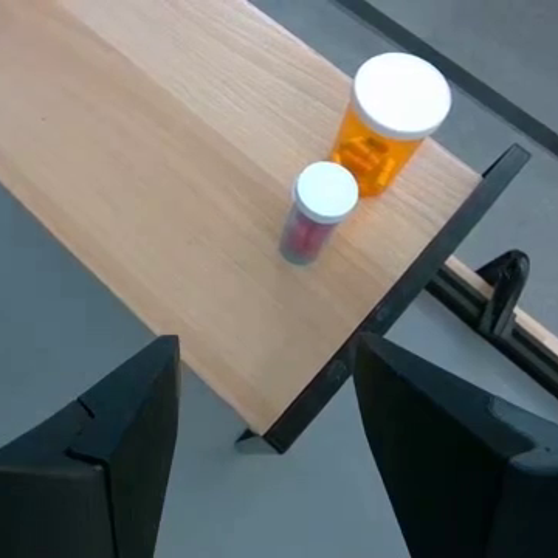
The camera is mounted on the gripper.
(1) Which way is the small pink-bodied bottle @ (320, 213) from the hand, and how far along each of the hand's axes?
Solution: right: 2.7 cm / up: 0.7 cm / forward: 11.0 cm
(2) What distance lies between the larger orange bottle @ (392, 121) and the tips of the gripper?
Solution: 15.4 cm
